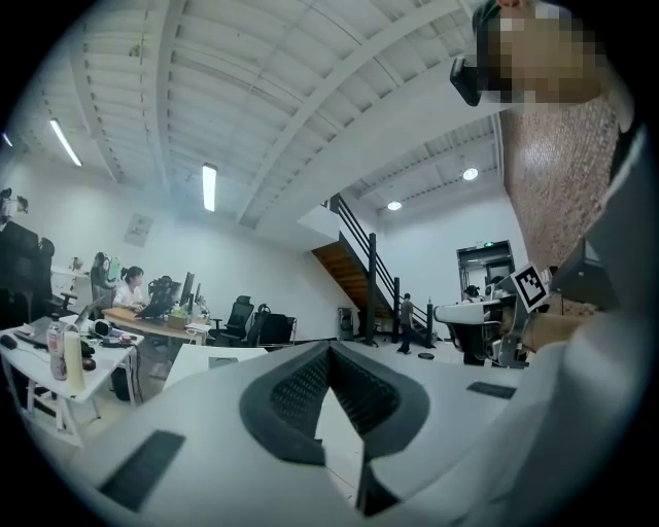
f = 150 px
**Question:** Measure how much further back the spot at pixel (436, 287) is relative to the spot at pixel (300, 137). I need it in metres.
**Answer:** 4.04 metres

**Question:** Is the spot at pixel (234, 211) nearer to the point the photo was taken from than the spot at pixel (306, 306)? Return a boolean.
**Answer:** true

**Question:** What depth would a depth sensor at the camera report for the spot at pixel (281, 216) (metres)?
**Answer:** 3.01 metres

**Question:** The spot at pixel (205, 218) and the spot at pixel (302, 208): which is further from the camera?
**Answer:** the spot at pixel (205, 218)

